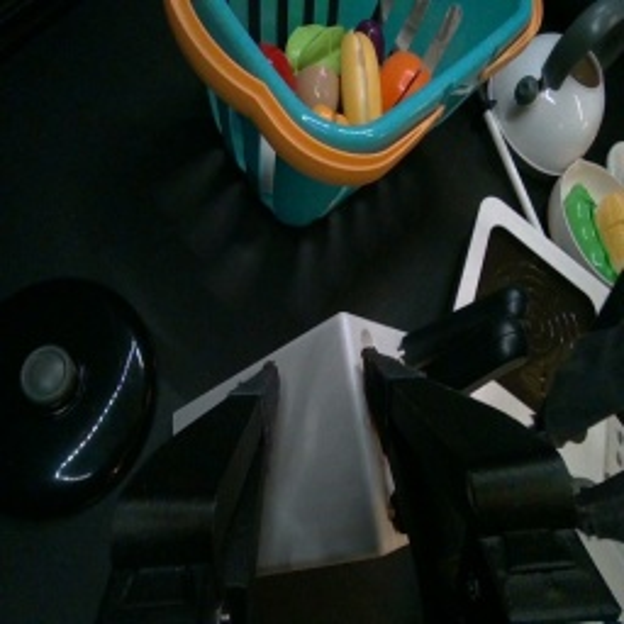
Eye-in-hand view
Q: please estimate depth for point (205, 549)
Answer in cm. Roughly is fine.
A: Point (205, 549) sits about 7 centimetres away.
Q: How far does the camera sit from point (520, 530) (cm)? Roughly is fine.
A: I'd say 7 centimetres.
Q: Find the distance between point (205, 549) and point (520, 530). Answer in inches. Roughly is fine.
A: 2 inches or so.
